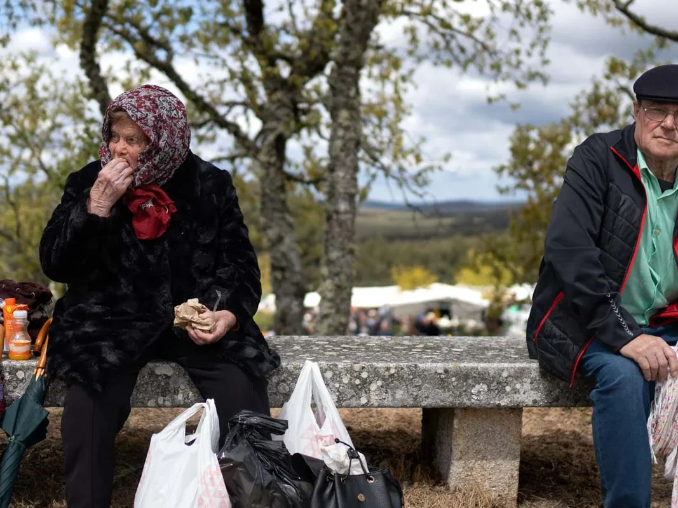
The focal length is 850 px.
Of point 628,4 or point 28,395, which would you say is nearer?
point 28,395

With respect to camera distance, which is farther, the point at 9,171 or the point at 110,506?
the point at 9,171

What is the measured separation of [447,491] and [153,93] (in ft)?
6.56

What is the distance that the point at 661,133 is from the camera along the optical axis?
3.28 m

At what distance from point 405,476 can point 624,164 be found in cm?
159

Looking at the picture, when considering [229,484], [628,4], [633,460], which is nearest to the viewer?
[229,484]

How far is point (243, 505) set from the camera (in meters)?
2.54

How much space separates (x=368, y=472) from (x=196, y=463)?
1.79 ft

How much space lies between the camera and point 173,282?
322cm

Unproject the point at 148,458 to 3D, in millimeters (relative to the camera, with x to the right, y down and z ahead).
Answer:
(-600, 646, 2646)

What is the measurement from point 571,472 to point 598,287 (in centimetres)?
133

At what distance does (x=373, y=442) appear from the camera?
14.2ft

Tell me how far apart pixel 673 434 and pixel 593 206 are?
0.87 meters

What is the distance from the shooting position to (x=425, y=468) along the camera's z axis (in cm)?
387

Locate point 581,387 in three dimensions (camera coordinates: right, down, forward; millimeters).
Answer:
(956, 531, 3495)

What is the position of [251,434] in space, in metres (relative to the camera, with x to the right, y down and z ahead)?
(-0.29, 0.58, 2.76)

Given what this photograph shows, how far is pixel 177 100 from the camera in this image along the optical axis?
3.22m

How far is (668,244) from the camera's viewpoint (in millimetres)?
3320

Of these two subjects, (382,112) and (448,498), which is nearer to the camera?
(448,498)

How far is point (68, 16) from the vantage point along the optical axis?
32.3ft

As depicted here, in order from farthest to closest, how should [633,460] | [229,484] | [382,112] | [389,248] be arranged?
[389,248]
[382,112]
[633,460]
[229,484]

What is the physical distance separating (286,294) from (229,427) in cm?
916

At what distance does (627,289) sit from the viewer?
10.9 ft
